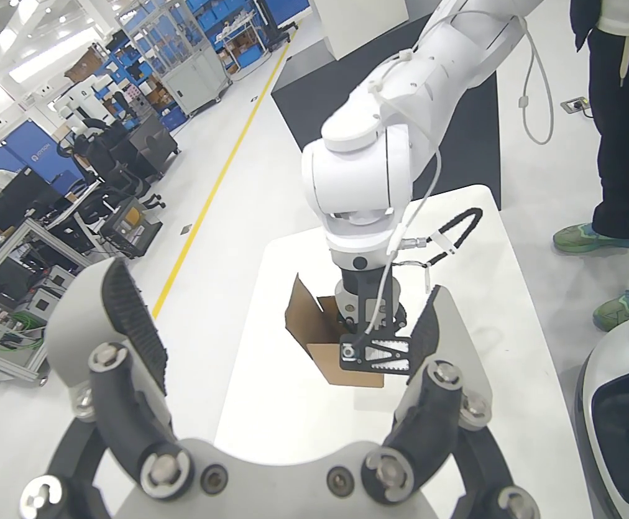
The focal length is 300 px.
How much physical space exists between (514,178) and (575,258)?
535mm

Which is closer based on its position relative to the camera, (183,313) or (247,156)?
(183,313)

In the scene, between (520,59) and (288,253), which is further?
(520,59)

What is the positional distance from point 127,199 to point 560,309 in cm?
342.3

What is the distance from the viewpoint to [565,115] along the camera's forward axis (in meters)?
1.683

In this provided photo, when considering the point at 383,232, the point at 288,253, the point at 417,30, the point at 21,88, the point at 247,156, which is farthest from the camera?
the point at 21,88

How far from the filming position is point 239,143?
11.821 ft

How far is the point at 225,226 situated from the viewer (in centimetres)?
246.6

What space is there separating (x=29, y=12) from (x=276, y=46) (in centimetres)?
557.0

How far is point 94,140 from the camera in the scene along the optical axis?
2.885 metres

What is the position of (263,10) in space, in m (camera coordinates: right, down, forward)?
(-1.047, -5.261, 6.161)

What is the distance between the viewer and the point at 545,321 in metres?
1.114

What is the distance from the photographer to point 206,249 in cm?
237.6

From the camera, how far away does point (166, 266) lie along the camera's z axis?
8.088 feet

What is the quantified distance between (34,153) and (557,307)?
8.896 metres

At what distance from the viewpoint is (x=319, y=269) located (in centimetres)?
76.2

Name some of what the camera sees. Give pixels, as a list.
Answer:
- carton (319, 339)

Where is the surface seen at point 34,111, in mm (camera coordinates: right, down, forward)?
(-6445, -3477, 5954)
